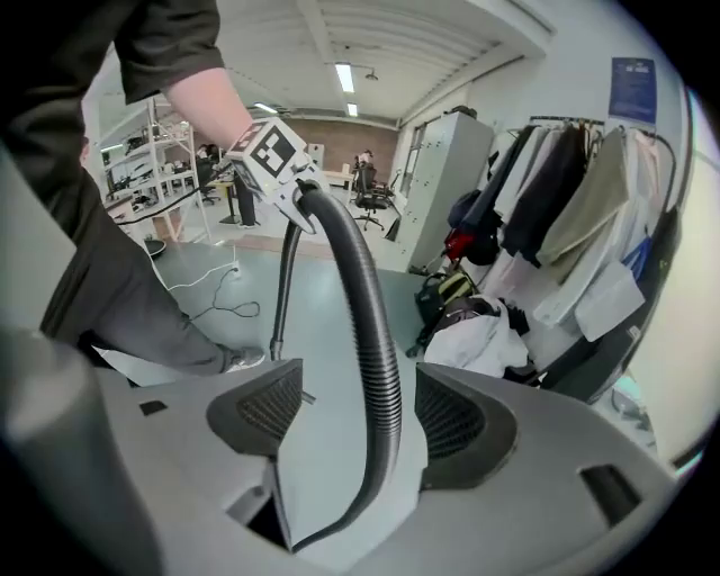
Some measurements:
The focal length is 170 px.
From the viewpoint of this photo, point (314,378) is 775 mm away.
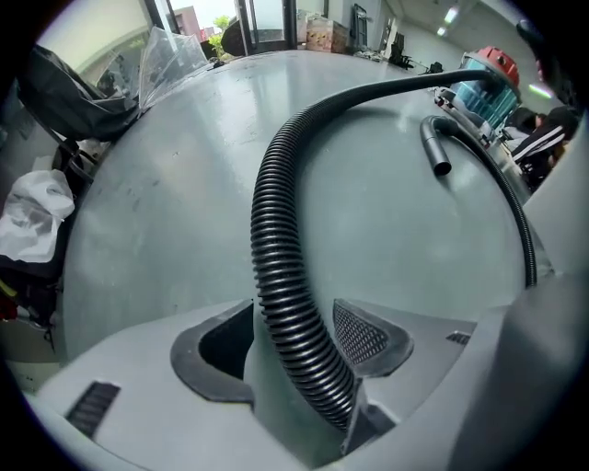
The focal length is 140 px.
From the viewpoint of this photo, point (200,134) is 210 mm away.
